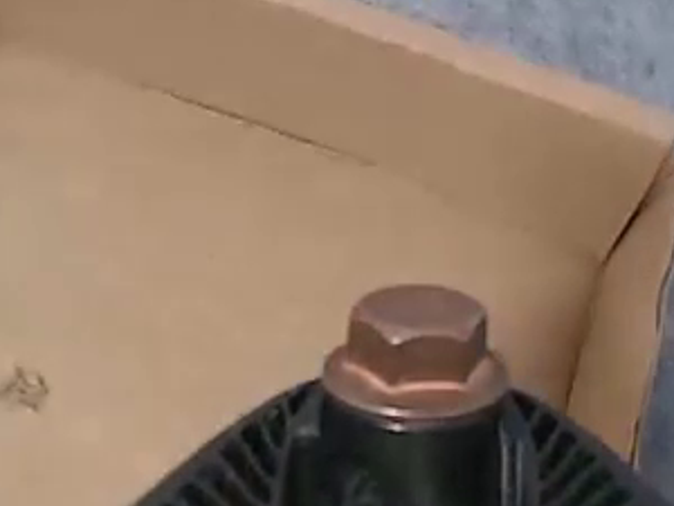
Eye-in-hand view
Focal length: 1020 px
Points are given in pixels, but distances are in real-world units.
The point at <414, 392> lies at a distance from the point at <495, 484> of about 1.5 centimetres.
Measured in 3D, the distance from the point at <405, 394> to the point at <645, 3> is 23.0 centimetres.
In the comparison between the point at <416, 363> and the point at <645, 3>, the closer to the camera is the point at <416, 363>.
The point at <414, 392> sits 11.3 centimetres from the camera.
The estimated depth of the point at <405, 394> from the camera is 11.2 centimetres.
